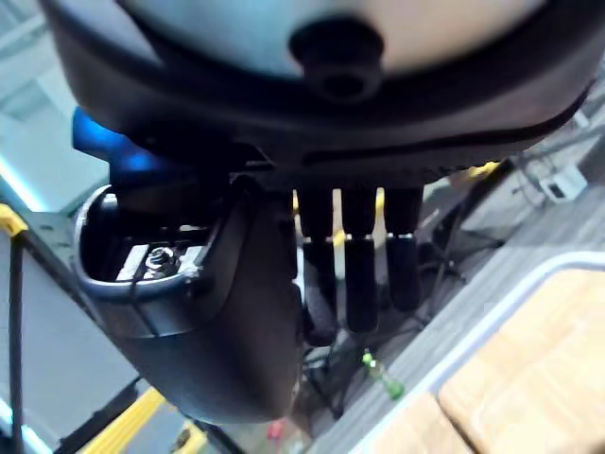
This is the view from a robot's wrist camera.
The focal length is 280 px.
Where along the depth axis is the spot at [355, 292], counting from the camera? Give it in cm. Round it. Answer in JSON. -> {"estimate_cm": 13}
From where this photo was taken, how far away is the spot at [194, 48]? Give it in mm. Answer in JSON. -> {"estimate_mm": 44}
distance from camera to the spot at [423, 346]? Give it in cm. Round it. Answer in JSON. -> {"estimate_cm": 110}
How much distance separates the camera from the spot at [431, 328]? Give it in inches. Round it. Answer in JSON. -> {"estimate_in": 45}
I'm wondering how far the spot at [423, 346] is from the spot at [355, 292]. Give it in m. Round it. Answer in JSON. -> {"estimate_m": 1.13}
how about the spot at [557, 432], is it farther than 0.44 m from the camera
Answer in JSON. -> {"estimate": false}
